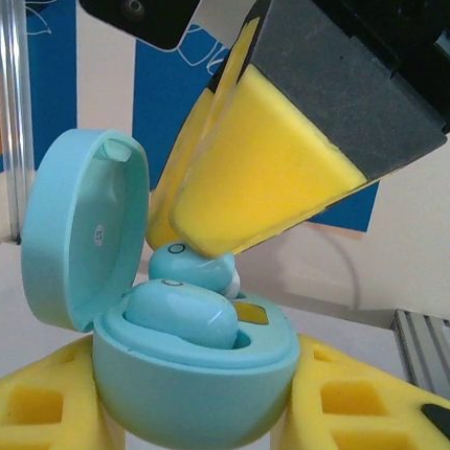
Is it untrue that the teal earbud at x=186, y=311 is not right of the lid? Answer: yes
Counting pixel rows from the top of the image, which of the lid or the teal earbud at x=186, y=311 has the higher row index? Answer: the teal earbud
If an object sitting exactly at the photo's centre swapped places with the lid, which way would the lid move, right or left? Answer: right
